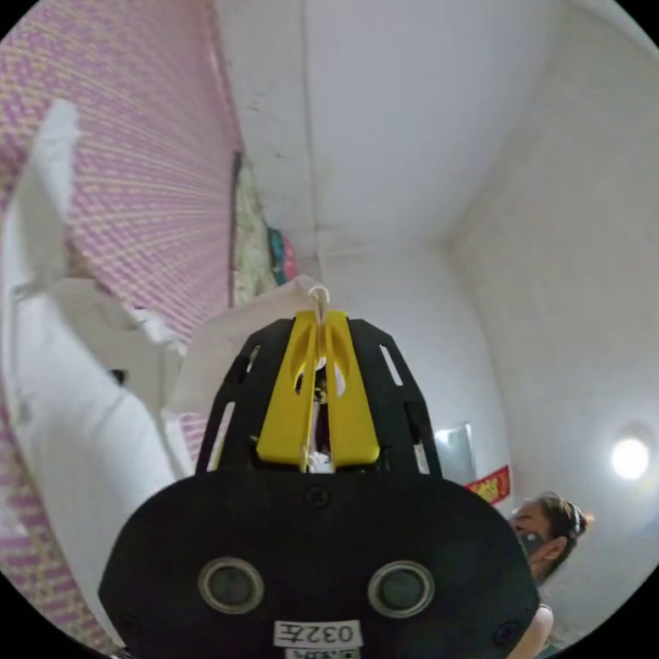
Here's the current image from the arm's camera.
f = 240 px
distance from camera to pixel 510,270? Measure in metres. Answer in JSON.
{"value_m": 2.18}
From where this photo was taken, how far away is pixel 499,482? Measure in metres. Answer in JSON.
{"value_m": 2.48}
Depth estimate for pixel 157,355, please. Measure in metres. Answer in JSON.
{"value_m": 0.50}
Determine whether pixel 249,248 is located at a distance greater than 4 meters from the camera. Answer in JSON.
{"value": false}
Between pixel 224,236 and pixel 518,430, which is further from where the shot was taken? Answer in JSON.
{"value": "pixel 518,430"}
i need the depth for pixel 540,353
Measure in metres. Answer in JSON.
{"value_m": 1.98}
